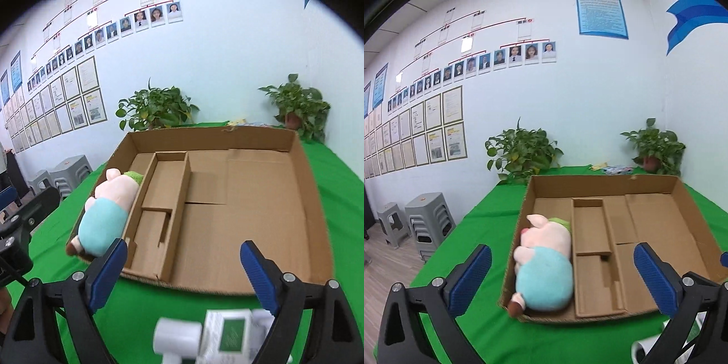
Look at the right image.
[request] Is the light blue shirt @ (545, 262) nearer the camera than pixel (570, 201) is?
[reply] Yep
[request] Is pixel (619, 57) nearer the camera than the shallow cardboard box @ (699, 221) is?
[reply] Nope
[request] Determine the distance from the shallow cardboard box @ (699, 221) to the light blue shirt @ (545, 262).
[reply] 39.8 cm or so.
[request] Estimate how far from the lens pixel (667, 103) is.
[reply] Somewhere near 96.8 cm.
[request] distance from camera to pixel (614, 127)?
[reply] 116.8 cm or so.
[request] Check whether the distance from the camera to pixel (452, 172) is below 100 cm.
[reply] Nope
